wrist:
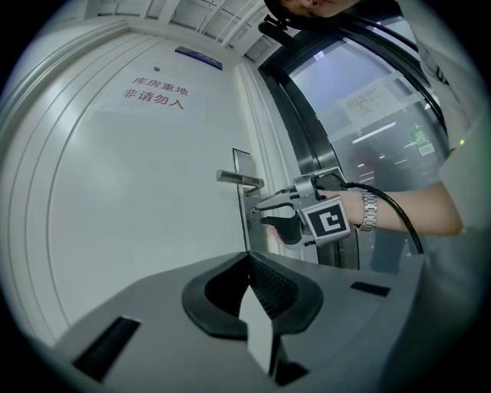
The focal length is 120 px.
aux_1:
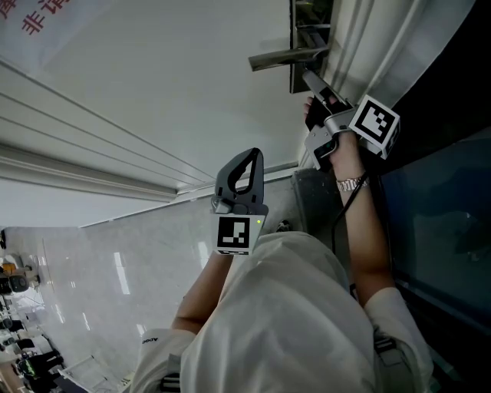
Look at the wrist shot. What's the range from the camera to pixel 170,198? Around 8.0 inches.
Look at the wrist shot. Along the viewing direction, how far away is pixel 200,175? Around 10.1 inches.
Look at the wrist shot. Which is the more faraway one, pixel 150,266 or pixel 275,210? Pixel 275,210.
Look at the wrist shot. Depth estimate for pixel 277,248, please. Around 12.5 inches.
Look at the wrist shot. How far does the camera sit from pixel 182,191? Around 8.7 inches.
